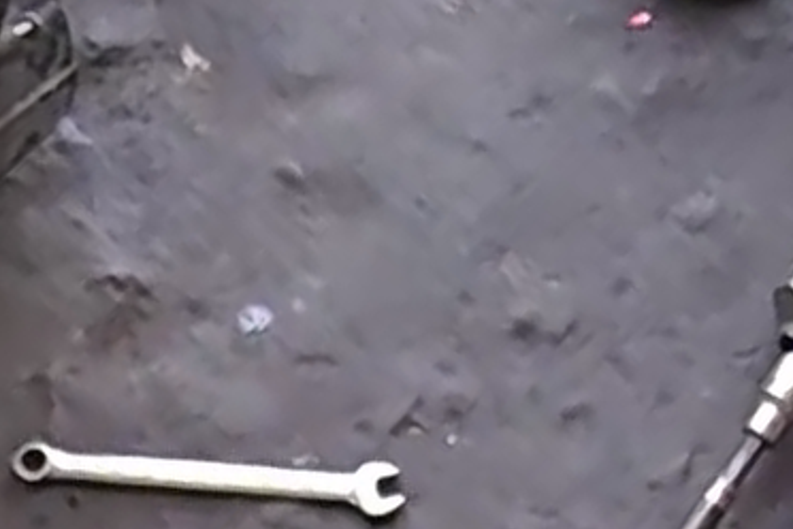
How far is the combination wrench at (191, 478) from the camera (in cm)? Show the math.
Edges: (11, 468), (405, 494)
Actual span across the line of sight ≈ 16.5 cm
Span in the image = √((405 - 11)² + (494 - 468)²) = 395 px
Focal length ≈ 1370 px
Distance from the camera = focal length · actual span / span in the image = 1370 · 16.5 / 395 = 57.2 cm
